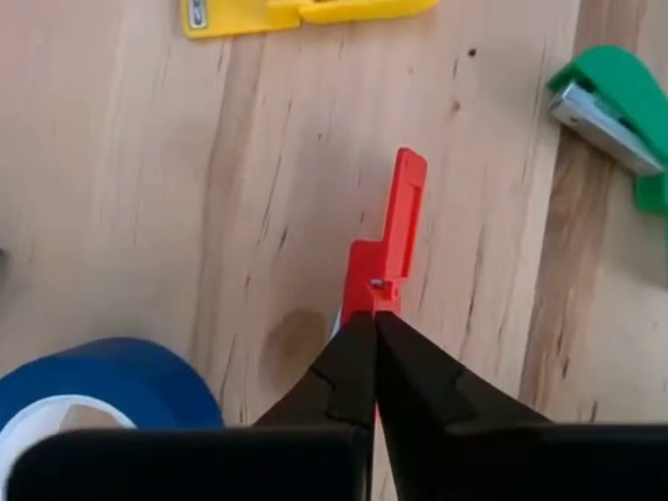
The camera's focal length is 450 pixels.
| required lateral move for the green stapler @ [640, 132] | right |
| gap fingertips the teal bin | not in frame |
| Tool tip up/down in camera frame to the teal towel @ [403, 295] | teal towel not found |
